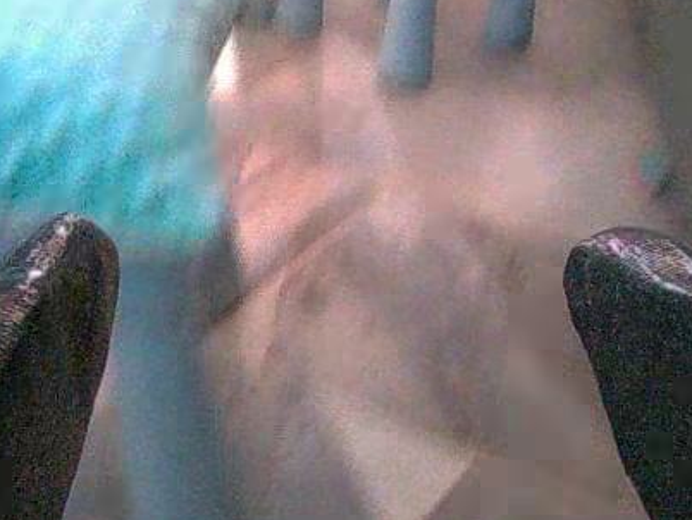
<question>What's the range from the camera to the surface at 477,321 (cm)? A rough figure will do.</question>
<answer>It's roughly 76 cm from the lens.</answer>
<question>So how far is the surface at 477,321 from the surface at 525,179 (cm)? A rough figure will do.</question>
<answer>The distance is about 26 cm.</answer>
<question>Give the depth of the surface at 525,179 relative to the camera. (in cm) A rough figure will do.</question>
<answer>Depth: 93 cm.</answer>
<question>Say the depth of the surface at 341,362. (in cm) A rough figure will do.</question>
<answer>Roughly 71 cm.</answer>
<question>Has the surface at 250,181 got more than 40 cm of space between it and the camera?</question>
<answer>yep</answer>
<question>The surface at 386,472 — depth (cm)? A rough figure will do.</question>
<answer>62 cm from the camera.</answer>
